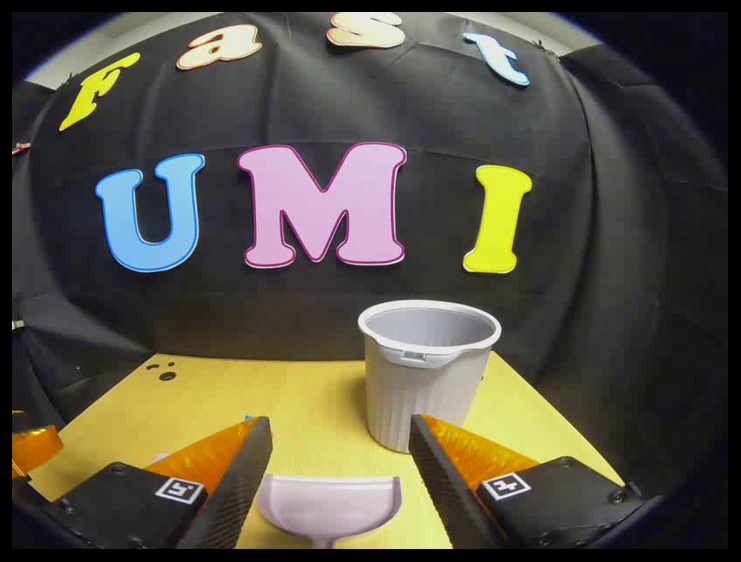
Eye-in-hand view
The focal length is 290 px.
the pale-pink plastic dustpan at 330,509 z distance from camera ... 0.263 m.
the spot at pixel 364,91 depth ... 0.526 m.
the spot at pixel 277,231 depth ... 0.600 m.
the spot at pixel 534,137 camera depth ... 0.610 m.
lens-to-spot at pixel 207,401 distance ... 0.504 m.
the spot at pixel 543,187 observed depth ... 0.655 m.
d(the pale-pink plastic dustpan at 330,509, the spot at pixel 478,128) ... 0.931 m.
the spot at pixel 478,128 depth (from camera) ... 0.588 m.
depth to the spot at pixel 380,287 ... 0.677 m.
